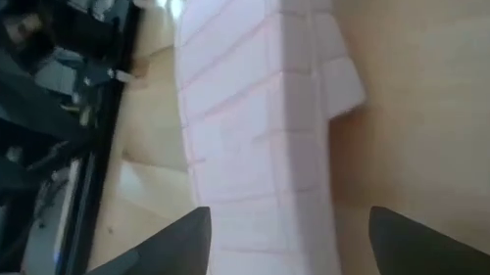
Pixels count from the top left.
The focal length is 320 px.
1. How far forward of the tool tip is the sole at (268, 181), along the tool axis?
3.6 centimetres
